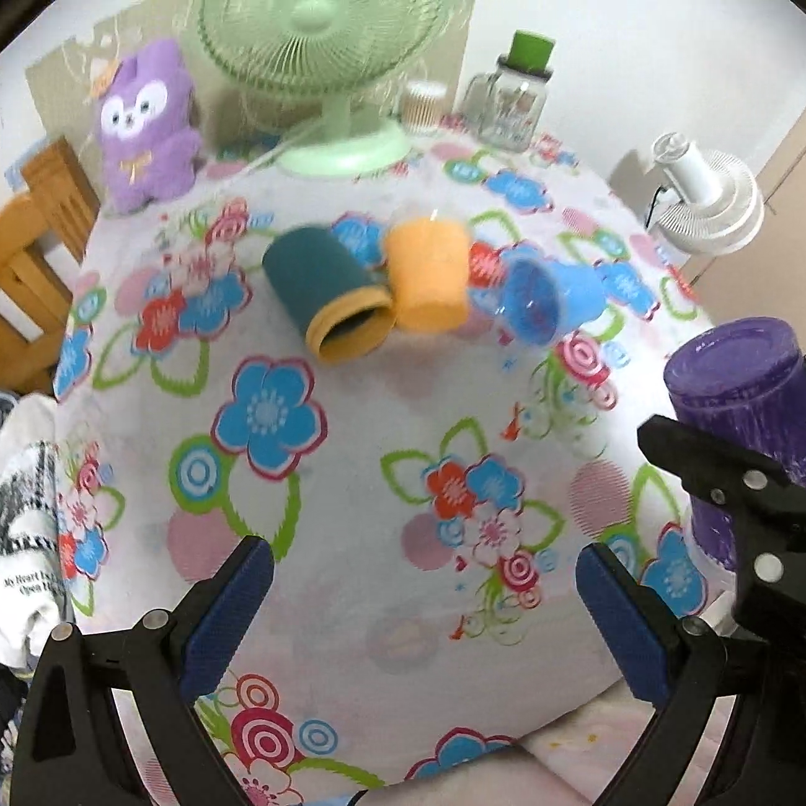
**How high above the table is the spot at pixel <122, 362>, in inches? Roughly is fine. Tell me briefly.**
Its height is 0 inches.

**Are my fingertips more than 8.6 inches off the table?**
no

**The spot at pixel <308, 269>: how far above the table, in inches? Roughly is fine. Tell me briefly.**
Its height is 2 inches.

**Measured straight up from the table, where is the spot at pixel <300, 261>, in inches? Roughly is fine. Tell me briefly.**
It's 2 inches up.

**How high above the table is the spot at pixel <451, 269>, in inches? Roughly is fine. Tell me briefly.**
It's 2 inches up.

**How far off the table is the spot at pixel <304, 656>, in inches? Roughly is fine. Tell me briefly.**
It's 0 inches up.

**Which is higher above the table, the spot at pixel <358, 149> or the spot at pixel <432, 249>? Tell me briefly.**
The spot at pixel <432, 249> is higher.

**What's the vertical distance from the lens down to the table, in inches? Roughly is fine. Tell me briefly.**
It's 10 inches up.

